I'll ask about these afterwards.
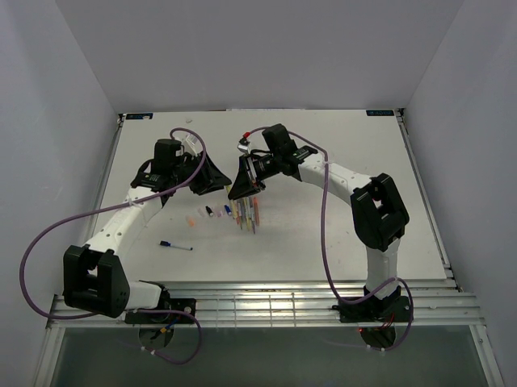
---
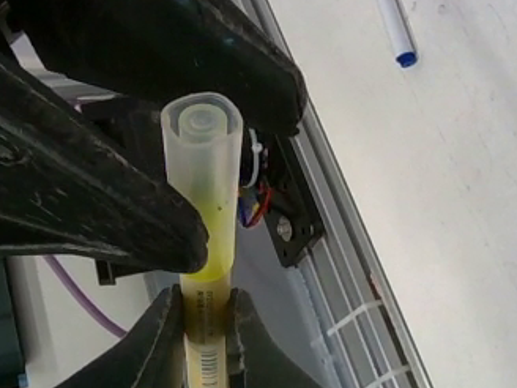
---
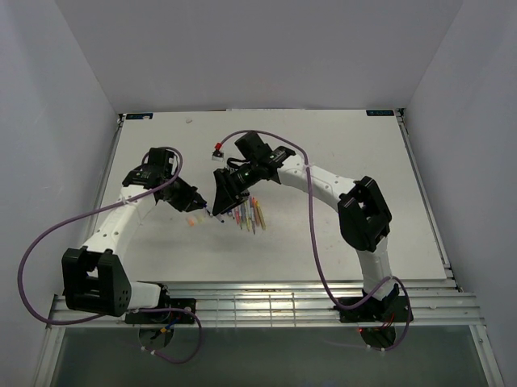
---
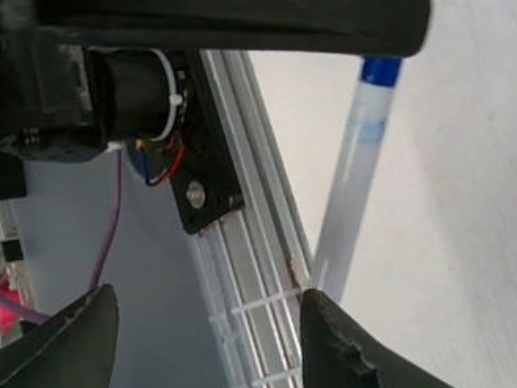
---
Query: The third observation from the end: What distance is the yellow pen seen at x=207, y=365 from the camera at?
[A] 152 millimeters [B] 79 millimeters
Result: A
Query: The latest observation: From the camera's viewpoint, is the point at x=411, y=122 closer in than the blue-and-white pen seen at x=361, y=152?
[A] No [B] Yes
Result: A
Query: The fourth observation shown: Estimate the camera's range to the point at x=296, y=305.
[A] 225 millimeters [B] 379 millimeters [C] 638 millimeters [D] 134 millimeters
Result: B
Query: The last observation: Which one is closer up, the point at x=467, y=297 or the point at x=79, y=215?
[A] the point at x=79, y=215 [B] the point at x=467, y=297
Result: B
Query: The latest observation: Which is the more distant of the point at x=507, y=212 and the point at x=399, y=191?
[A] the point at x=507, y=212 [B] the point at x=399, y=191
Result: B
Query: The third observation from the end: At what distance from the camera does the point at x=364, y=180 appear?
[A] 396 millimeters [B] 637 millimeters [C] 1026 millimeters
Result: A
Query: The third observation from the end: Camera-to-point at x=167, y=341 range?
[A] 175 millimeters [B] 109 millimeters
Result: B
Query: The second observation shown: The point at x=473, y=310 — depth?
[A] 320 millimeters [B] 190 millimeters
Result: A
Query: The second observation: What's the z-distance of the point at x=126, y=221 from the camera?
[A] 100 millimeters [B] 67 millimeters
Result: A
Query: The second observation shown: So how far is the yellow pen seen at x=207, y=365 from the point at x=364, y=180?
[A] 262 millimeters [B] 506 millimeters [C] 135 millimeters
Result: A
